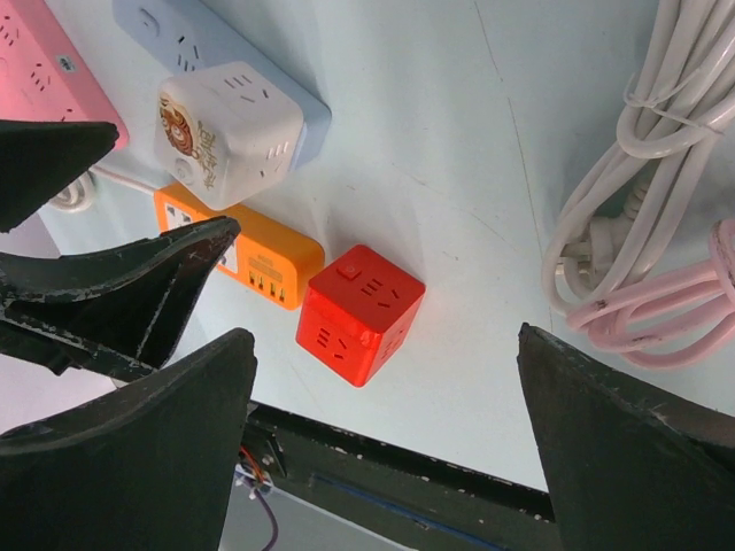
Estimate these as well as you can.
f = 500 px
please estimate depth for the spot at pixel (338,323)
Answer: 12.2in.
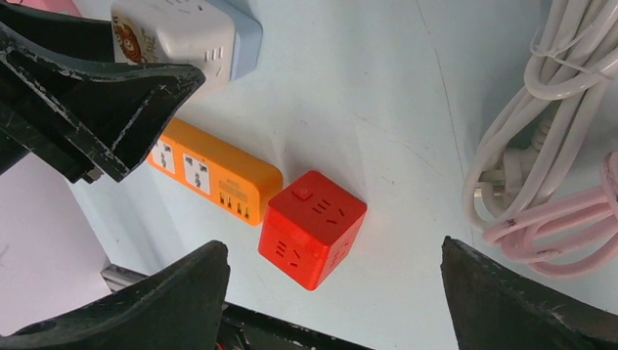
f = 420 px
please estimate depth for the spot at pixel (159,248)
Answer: 24.5in.
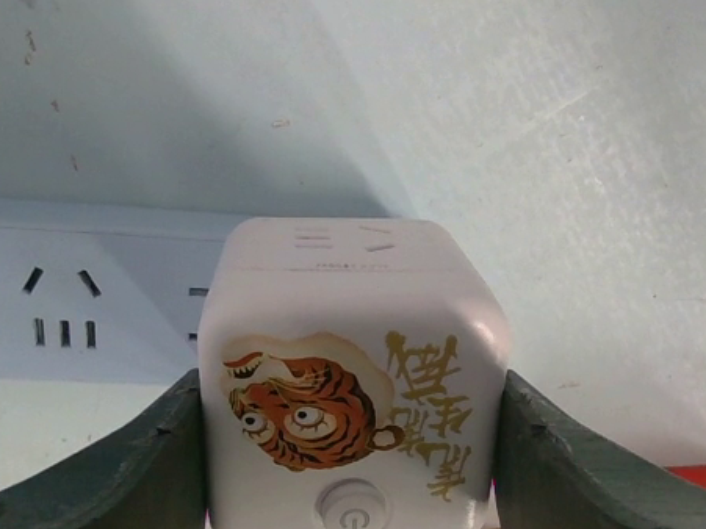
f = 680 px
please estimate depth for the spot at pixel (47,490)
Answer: 3.2in.
